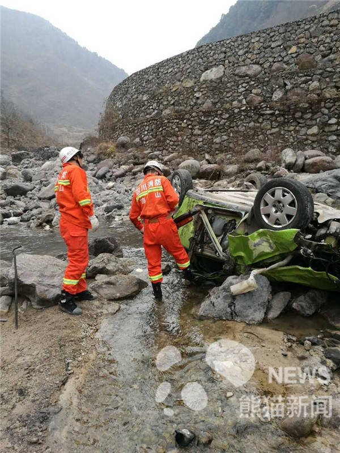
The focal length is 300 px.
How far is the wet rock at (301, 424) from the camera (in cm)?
179.3
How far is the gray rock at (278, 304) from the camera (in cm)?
312.5
